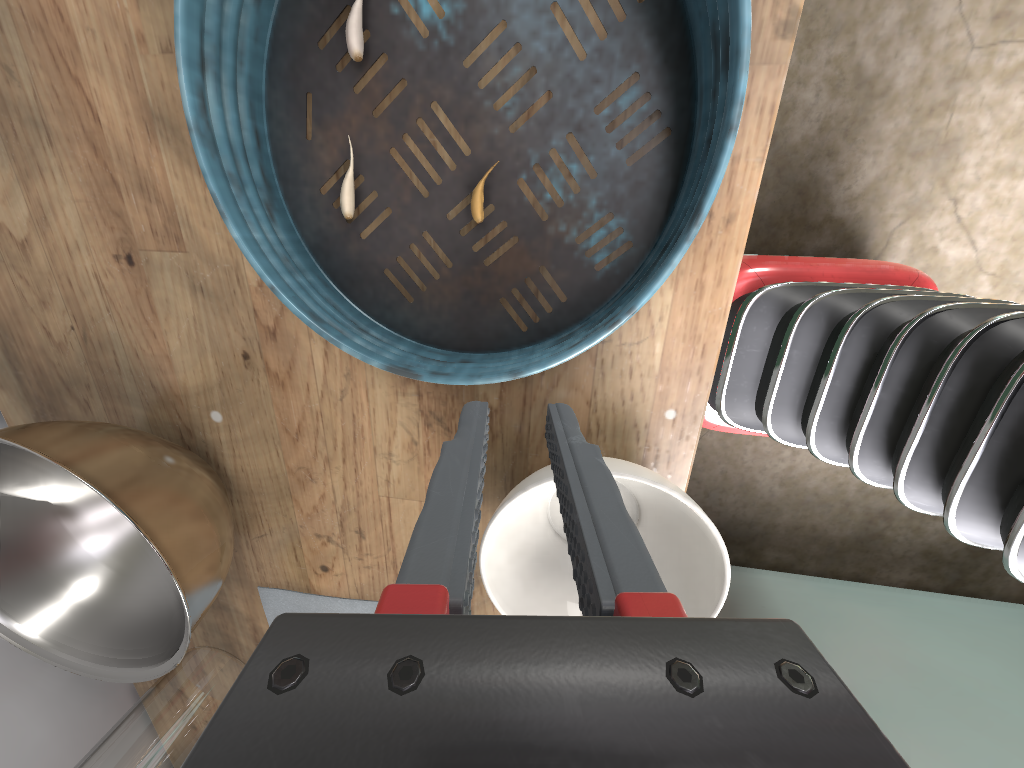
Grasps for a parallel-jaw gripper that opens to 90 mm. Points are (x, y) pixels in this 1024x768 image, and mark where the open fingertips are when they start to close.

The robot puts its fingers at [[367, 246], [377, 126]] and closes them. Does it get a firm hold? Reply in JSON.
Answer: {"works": false, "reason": "slips"}

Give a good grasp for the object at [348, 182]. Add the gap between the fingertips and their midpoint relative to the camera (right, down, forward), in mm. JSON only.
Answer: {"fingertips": [[334, 190], [371, 189]], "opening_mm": 25, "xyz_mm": [-100, -122, 230]}

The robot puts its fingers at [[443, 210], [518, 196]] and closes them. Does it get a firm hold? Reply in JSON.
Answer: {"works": true}

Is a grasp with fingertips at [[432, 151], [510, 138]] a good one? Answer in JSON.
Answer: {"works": false, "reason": "misses"}

